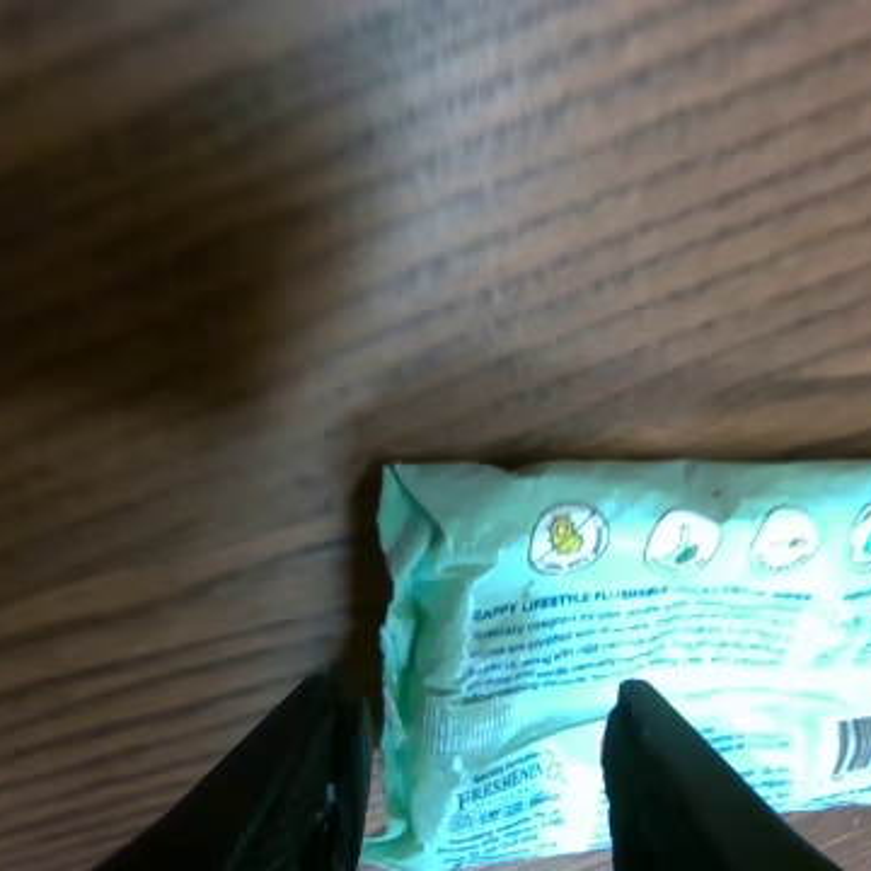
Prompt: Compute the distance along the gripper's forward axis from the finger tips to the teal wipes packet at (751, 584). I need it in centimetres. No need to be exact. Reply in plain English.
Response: 4cm along the approach axis.

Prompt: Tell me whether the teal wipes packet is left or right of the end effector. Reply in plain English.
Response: Right for the teal wipes packet.

